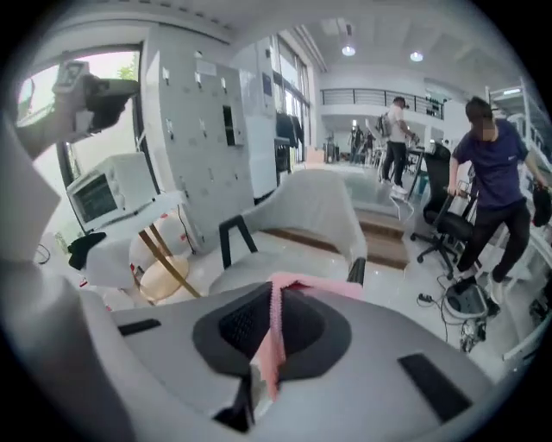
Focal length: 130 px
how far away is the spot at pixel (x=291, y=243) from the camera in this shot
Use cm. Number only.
127
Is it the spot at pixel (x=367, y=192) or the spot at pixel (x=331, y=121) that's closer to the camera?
spot at pixel (x=367, y=192)
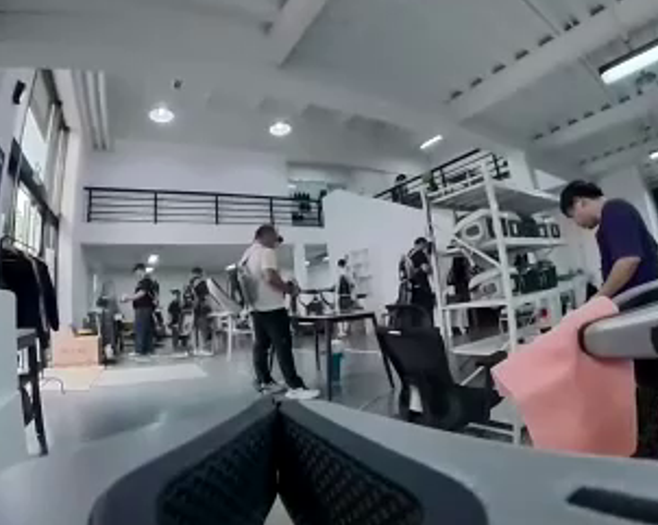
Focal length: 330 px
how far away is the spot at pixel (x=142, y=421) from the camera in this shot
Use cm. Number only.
209
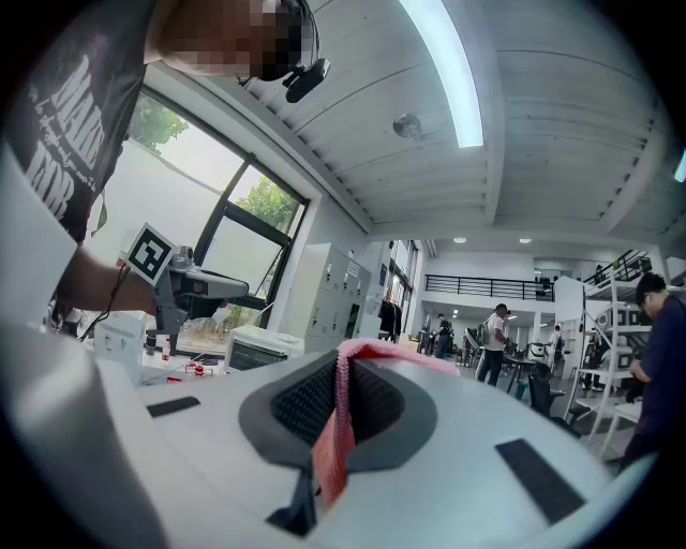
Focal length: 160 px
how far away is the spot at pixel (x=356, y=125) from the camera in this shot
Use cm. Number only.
122
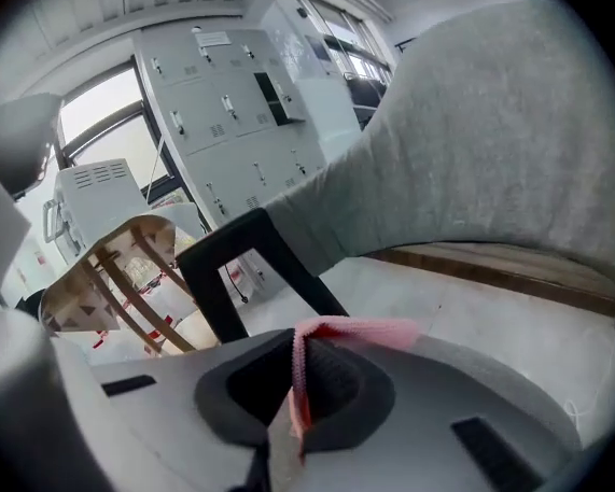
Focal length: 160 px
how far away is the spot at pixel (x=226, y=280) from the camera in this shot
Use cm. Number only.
101
